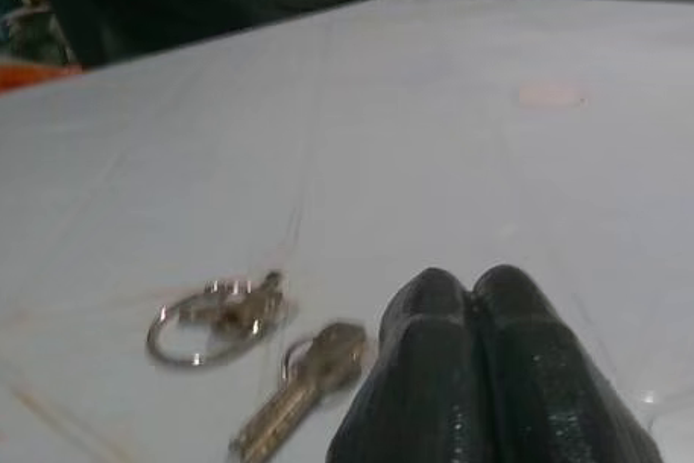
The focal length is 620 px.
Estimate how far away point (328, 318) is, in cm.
22.1
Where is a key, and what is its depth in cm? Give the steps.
Position in the image: (328, 366)
Endpoints: (229, 451), (361, 327)
Apparent size = √((361 - 229)² + (451 - 327)²) = 181 px
Physical size ≈ 5.4 cm
Distance from the camera = focal length × physical size / apparent size = 620 × 5.4 / 181 = 18.5 cm
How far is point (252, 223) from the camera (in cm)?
28.3
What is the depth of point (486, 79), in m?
0.469
